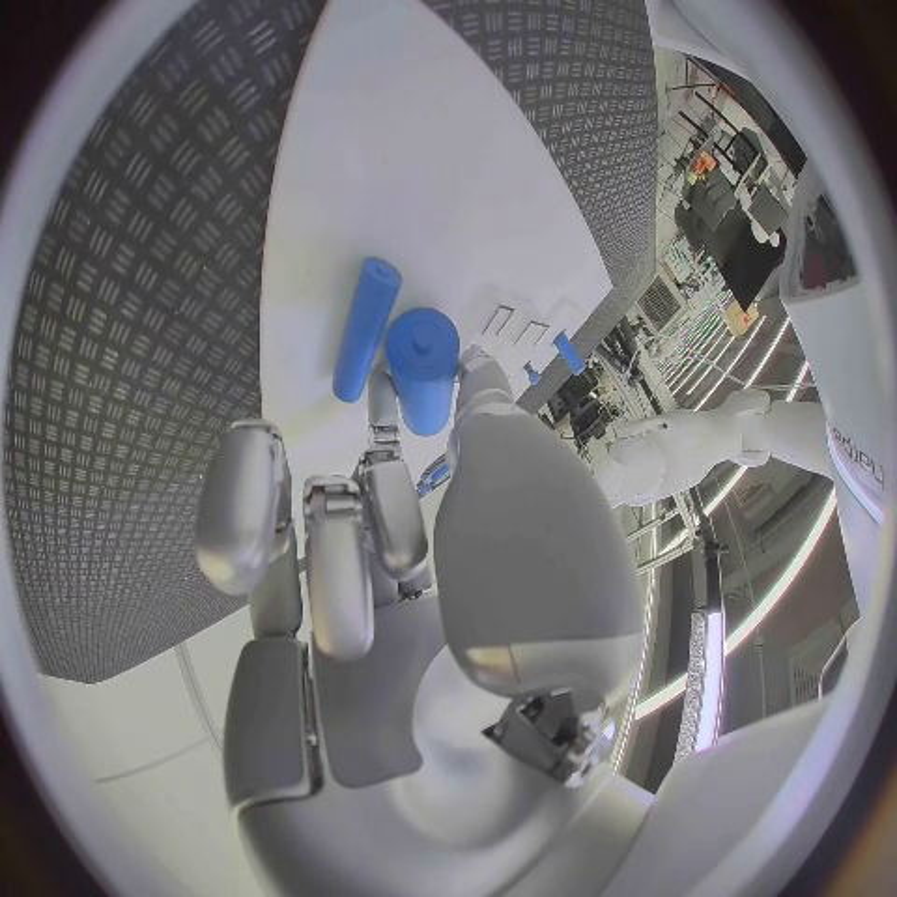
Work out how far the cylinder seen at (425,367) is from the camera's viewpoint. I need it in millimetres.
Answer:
I'd estimate 107 millimetres.
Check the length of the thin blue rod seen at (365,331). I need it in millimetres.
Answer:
close to 48 millimetres
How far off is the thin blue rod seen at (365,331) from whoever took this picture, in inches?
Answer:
I'd say 3.2 inches.
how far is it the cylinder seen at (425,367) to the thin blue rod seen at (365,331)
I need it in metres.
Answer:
It's about 0.032 metres.
